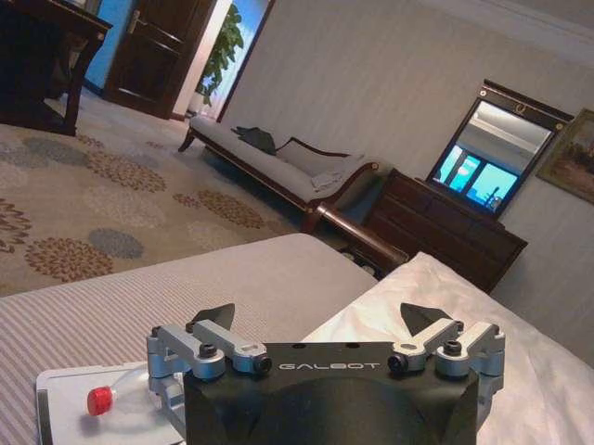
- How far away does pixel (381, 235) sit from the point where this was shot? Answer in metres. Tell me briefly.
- Around 3.05 meters.
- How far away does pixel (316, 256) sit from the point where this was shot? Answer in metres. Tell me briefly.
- Around 1.47 meters.
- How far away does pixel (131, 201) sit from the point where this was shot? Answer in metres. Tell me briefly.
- Around 2.10 meters.
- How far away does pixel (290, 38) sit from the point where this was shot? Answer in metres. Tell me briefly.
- Around 3.73 meters.
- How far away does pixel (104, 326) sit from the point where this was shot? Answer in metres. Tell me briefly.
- Around 0.62 meters.
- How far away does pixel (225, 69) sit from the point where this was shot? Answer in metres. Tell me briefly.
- Around 5.01 meters.
